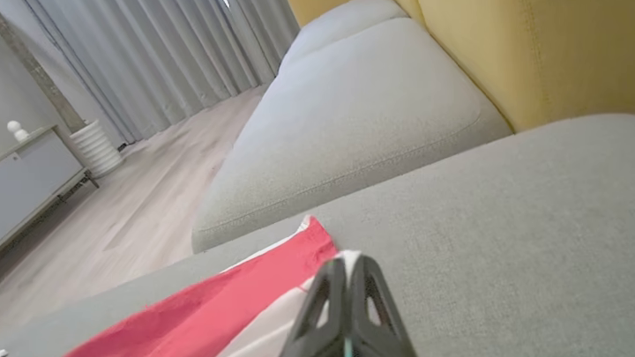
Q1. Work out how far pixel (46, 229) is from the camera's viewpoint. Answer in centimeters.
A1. 280.3

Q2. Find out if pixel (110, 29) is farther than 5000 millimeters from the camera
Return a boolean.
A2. false

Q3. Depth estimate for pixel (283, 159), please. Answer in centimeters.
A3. 76.8

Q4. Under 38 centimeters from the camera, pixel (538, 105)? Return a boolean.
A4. false

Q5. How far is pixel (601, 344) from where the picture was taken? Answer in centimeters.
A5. 22.1

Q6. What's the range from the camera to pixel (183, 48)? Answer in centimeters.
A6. 385.0

